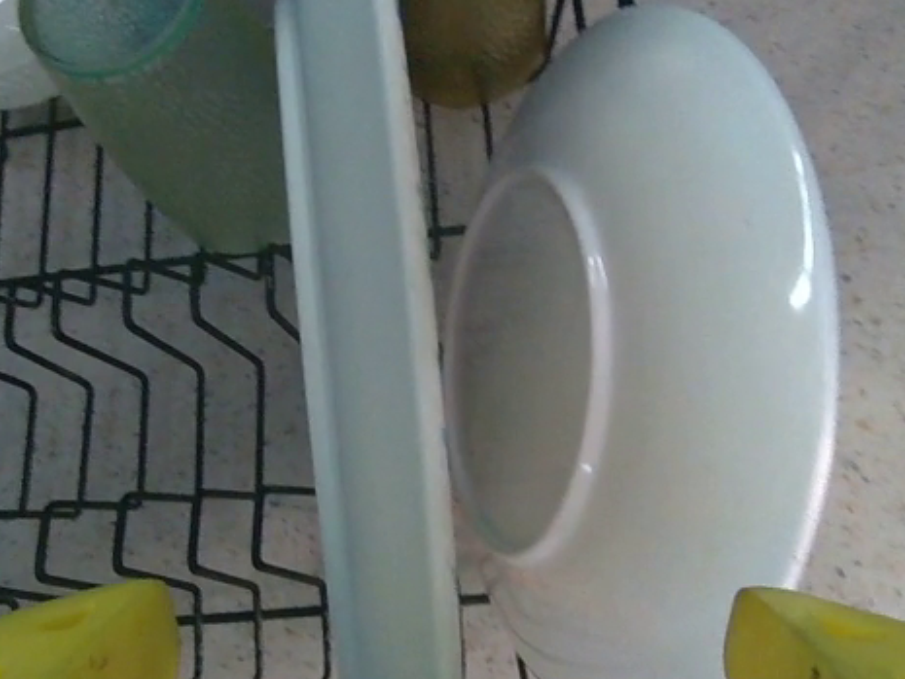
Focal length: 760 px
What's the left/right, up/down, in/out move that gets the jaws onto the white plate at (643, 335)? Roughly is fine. Right 0.04 m, up 0.00 m, forward 0.08 m
